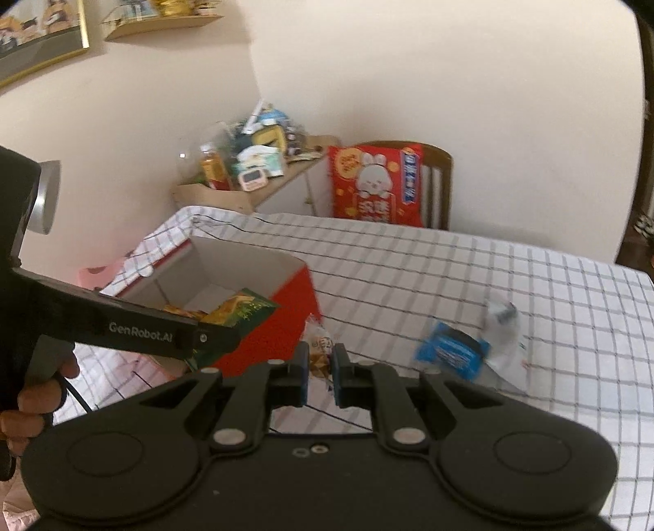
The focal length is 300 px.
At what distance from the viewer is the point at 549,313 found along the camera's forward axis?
35.7 cm

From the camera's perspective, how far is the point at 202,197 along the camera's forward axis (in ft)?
2.71

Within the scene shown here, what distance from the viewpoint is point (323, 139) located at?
1142mm

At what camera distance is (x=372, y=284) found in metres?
0.49

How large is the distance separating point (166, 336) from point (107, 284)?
2.297ft

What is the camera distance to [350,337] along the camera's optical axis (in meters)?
0.41

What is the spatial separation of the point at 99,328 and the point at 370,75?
45.59 inches

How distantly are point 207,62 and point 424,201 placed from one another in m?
0.98

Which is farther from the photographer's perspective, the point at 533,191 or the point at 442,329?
the point at 533,191

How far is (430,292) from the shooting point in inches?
17.53

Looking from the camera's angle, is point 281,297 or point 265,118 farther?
point 265,118

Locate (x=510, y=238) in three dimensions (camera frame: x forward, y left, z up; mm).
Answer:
(1060, -757, 165)

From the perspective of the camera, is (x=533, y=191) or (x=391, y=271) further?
(x=533, y=191)

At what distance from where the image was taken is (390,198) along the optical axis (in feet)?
3.43

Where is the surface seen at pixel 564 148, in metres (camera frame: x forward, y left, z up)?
(0.743, -0.849, 0.461)

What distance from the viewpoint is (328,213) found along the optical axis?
116.0 centimetres

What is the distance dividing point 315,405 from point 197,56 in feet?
3.79
